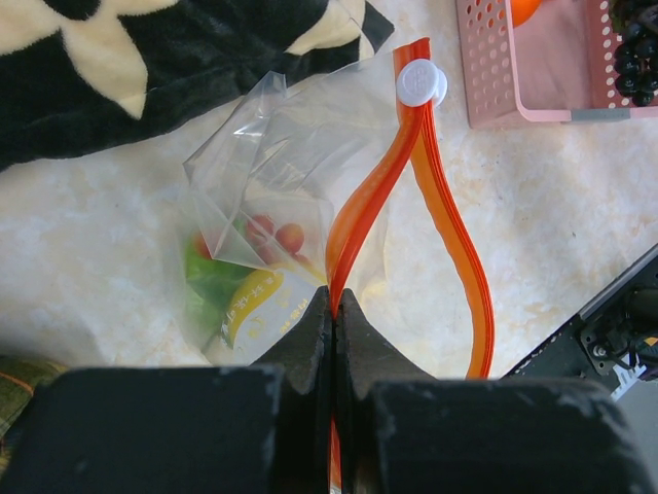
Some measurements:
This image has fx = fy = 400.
Question: Work out how far the surface at <200, 45> is from the camera's viewpoint. Use a full sentence.
Answer: Measured from the camera, the surface at <200, 45> is 0.262 m away.

Question: How far is the surface at <14, 228> from where the picture was taken? Use a full sentence.
Answer: The distance between the lens and the surface at <14, 228> is 0.317 m.

Question: In terms of depth, which comes first from the camera: the surface at <306, 114> or the surface at <590, 37>? Use a full sentence.
Answer: Between the surface at <590, 37> and the surface at <306, 114>, the nearer to the camera turns out to be the surface at <306, 114>.

Question: how far is the surface at <205, 132> from the surface at <590, 37> in real life
Use a full sentence.
Answer: The surface at <590, 37> and the surface at <205, 132> sit about 0.476 m from each other.

Question: In this picture, how far from the camera is the surface at <147, 202>? Use a full sentence.
Answer: The surface at <147, 202> appears at a camera distance of 0.347 m.

Question: What is the true 3D distance from the surface at <14, 228> to the surface at <200, 45>? Use a full sentence.
Answer: Measured point to point, the surface at <14, 228> and the surface at <200, 45> are 0.212 m apart.

Question: Of the surface at <643, 449> and the surface at <205, 132>, which sits deeper in the scene? Use a full sentence.
Answer: Between the surface at <643, 449> and the surface at <205, 132>, the one lying at greater depth is the surface at <643, 449>.

Question: Judging from the image, how far is the surface at <306, 114> from the surface at <643, 449>? Use a full sentence.
Answer: The surface at <306, 114> and the surface at <643, 449> sit about 0.611 m from each other.

